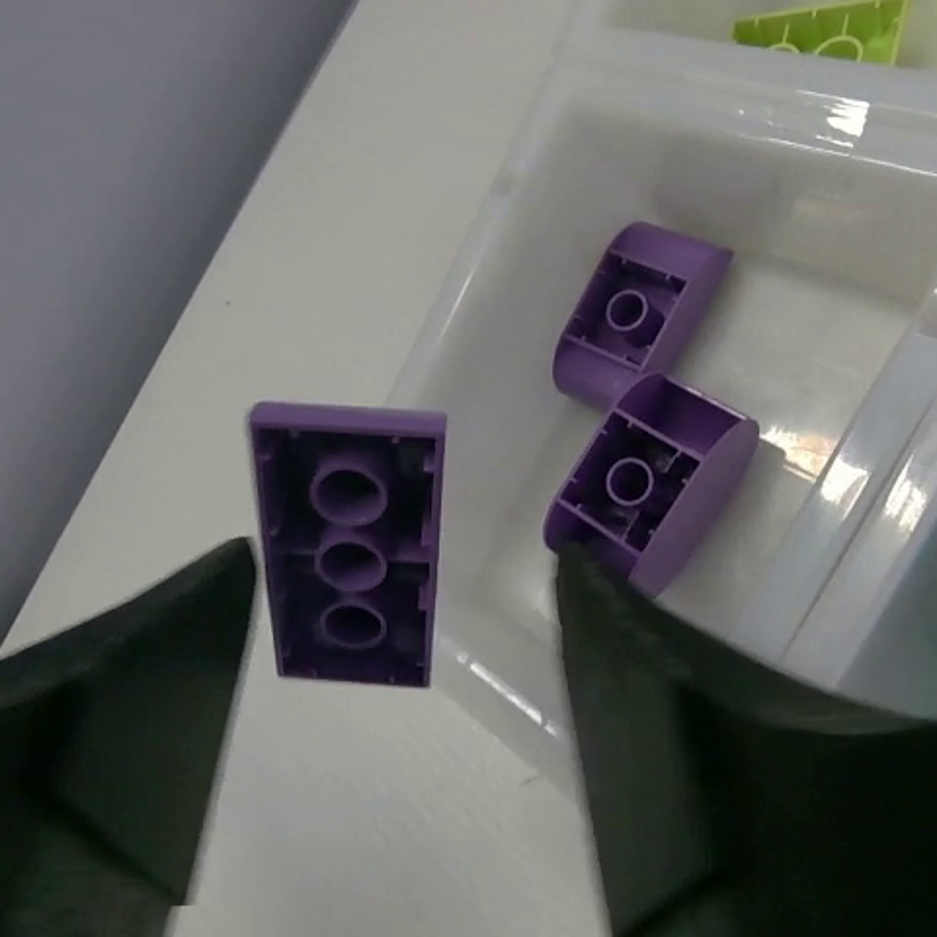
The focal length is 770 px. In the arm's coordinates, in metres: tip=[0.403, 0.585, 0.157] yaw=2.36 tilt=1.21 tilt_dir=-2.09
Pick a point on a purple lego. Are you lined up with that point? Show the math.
Purple lego: pixel (350, 545)
Going straight down, the gripper lands at: (401, 559)
Offset right in the picture ≈ 0.004 m
Offset up in the picture ≈ 0.000 m
Picture right, in the arm's axes = (cos(yaw), sin(yaw)) = (cos(2.36), sin(2.36)) = (-0.710, 0.704)
Picture up, in the arm's axes = (-sin(yaw), cos(yaw)) = (-0.704, -0.710)
Move = offset right * picture right + offset up * picture up = 0.004 * (-0.710, 0.704) + 0.000 * (-0.704, -0.710) = (-0.003, 0.003) m
New position = tip + move = (0.403, 0.585) + (-0.003, 0.003) = (0.400, 0.588) m
Length of the move = sqrt((-0.003)^2 + 0.003^2) = 0.004 m
Lined up (within 0.02 m)? 0.004 < 0.02, so yes
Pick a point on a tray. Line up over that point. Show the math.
Tray: pixel (473, 256)
Going straight down, the gripper lands at: (401, 559)
Offset right in the picture ≈ -0.007 m (measured parallel to the ground, though from here the point appears right of the landing spot)
Offset up in the picture ≈ 0.086 m
Picture right, in the arm's axes = (cos(yaw), sin(yaw)) = (cos(2.36), sin(2.36)) = (-0.710, 0.704)
Picture up, in the arm's axes = (-sin(yaw), cos(yaw)) = (-0.704, -0.710)
Move = offset right * picture right + offset up * picture up = -0.007 * (-0.710, 0.704) + 0.086 * (-0.704, -0.710) = (-0.056, -0.066) m
New position = tip + move = (0.403, 0.585) + (-0.056, -0.066) = (0.347, 0.519) m
Length of the move = sqrt((-0.056)^2 + (-0.066)^2) = 0.087 m
Already lined up (within 0.02 m)? 0.087 >= 0.02, so no
